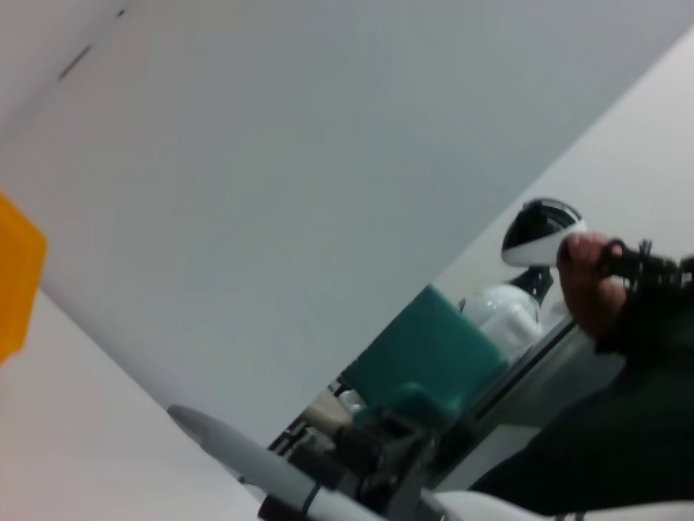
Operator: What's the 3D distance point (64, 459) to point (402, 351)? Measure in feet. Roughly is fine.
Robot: about 4 ft
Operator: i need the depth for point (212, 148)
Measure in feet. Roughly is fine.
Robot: about 3 ft
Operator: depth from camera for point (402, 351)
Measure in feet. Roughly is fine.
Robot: about 6 ft
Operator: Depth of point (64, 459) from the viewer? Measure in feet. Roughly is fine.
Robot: about 2 ft
